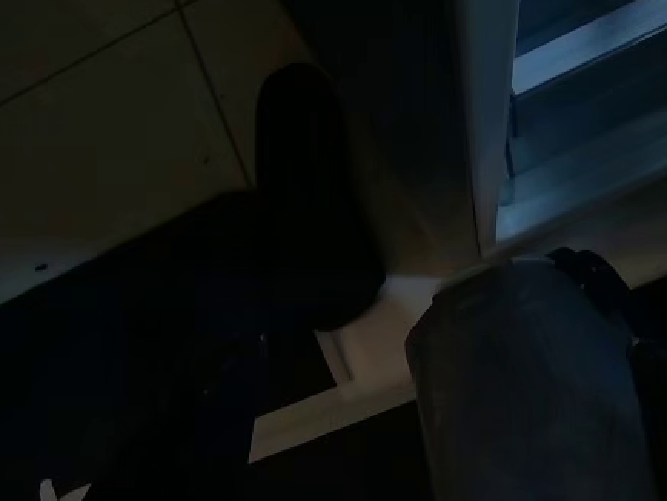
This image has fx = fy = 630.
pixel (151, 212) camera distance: 528mm
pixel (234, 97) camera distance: 520mm
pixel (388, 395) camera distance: 448mm
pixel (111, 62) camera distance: 549mm
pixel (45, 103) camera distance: 560mm
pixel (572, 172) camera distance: 352mm
